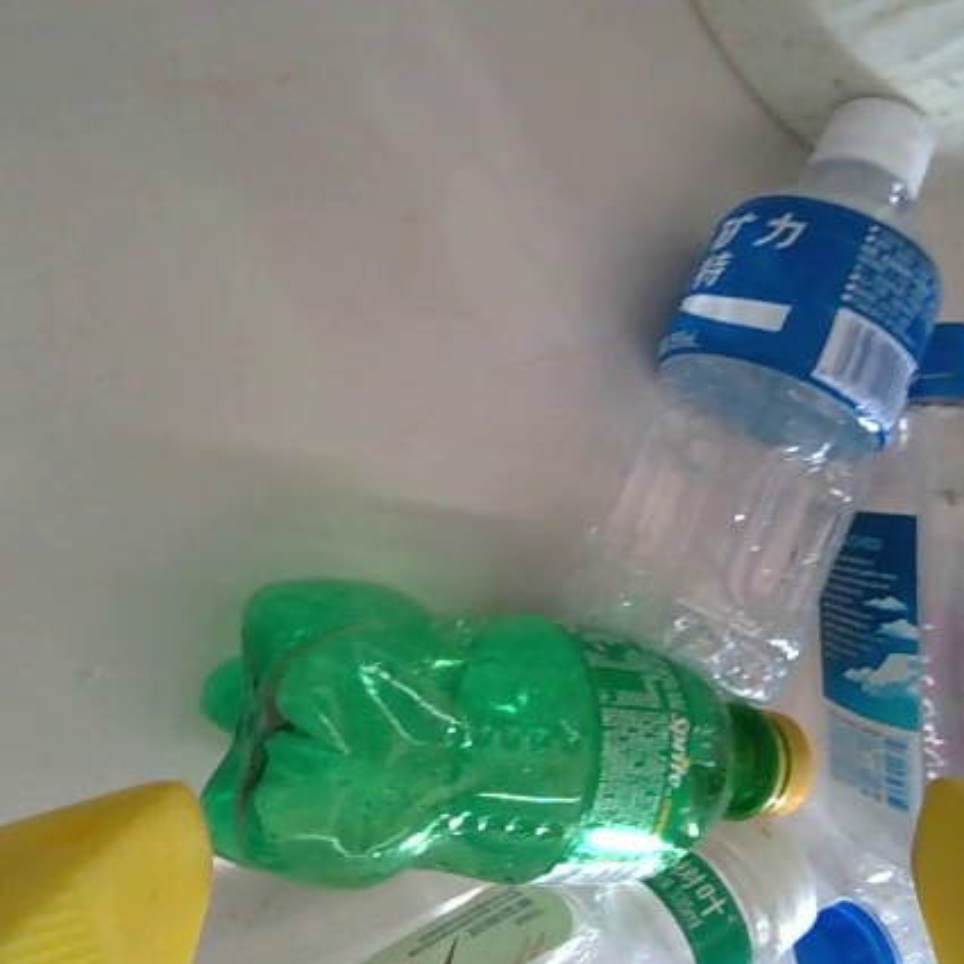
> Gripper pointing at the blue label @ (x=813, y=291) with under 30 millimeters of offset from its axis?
no
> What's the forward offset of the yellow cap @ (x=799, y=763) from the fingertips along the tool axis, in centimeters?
roughly 12.1 centimeters
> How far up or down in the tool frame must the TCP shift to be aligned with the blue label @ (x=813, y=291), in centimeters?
2.5 centimeters up
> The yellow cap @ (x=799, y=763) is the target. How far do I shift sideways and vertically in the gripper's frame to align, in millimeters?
68 millimeters right, 102 millimeters down
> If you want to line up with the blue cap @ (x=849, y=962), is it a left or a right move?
right
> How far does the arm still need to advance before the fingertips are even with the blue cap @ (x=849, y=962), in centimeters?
roughly 11.1 centimeters
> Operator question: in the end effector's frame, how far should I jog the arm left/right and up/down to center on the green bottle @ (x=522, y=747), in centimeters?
0.7 centimeters left, 5.0 centimeters down
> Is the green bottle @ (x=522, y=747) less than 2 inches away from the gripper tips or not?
no
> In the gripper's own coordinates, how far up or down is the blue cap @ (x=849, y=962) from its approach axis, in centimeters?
17.1 centimeters down
